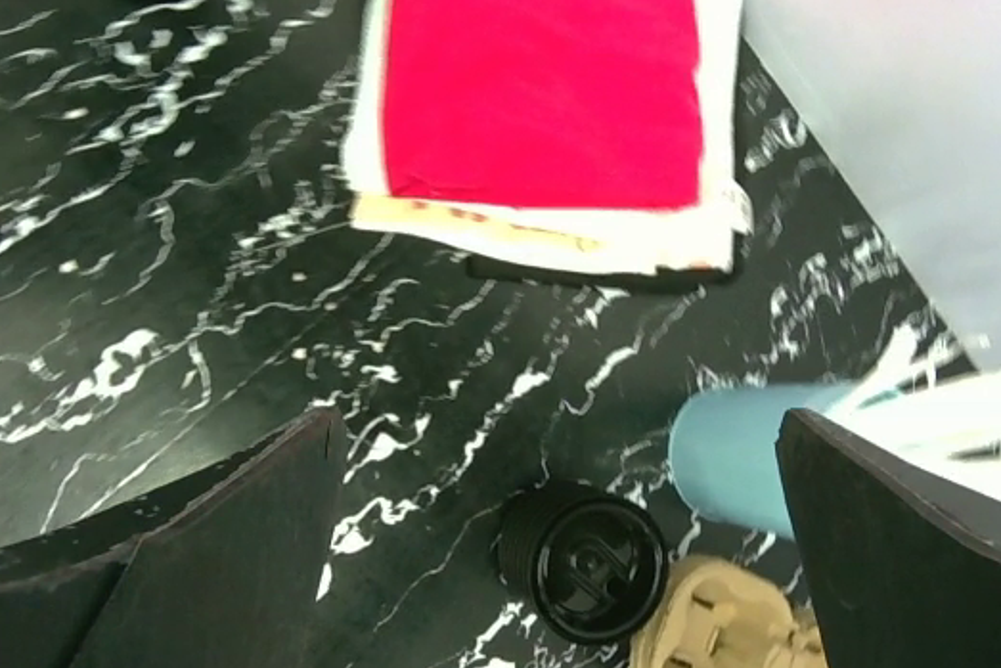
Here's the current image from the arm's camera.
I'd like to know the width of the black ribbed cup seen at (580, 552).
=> Close to 11.2cm.
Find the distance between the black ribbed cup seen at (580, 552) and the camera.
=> About 46.3cm from the camera.
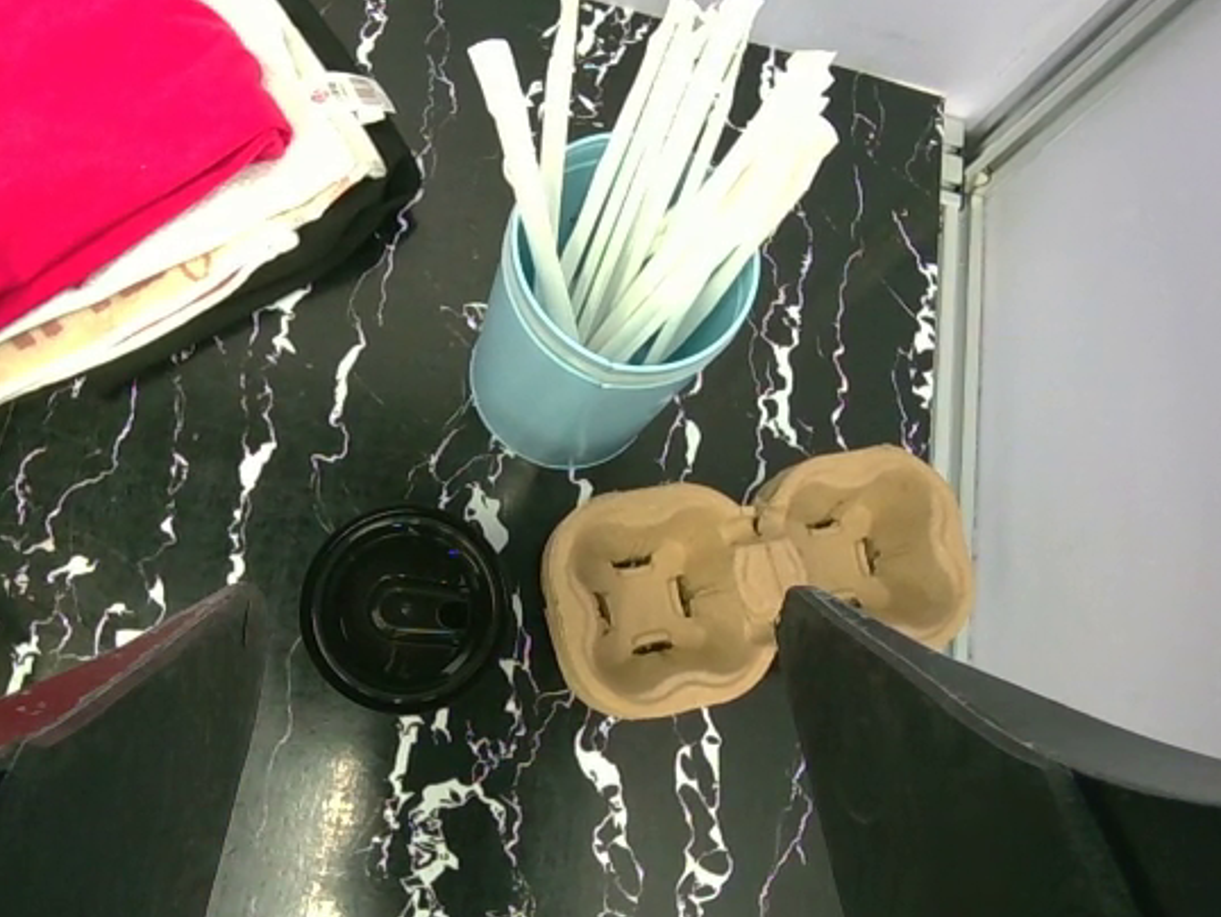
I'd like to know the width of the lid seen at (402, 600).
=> Close to 8.6cm.
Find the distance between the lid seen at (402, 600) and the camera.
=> About 39.3cm from the camera.
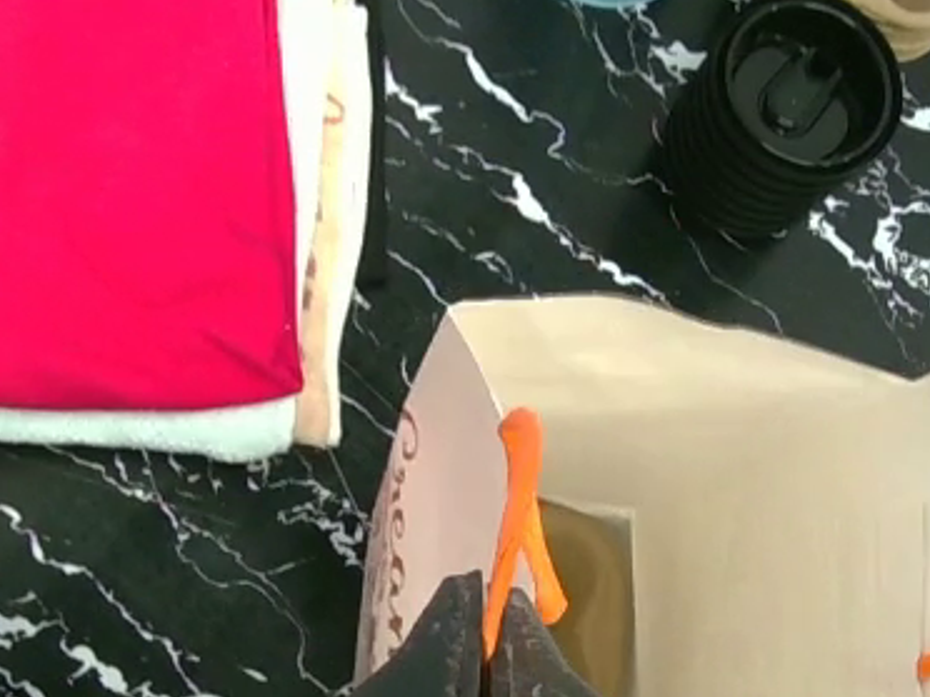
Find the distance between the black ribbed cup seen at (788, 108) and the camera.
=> About 44.8cm from the camera.
